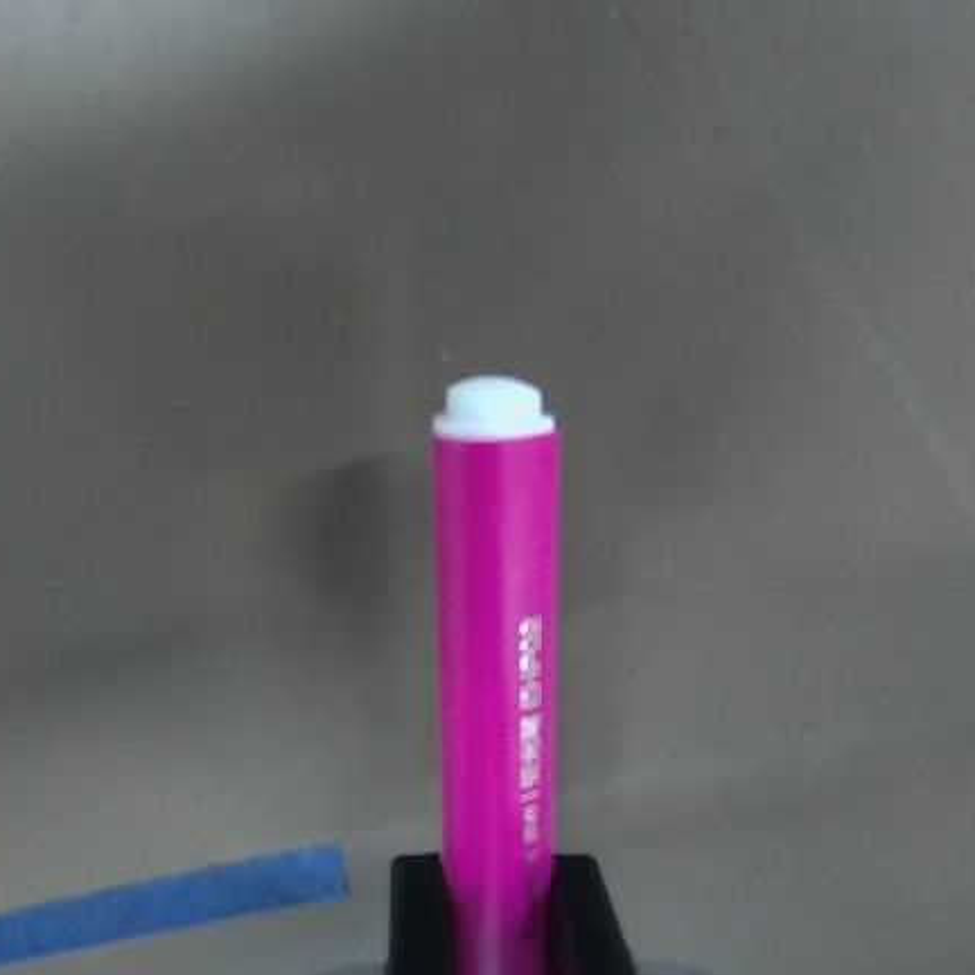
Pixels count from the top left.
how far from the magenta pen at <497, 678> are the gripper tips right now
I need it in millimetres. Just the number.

48

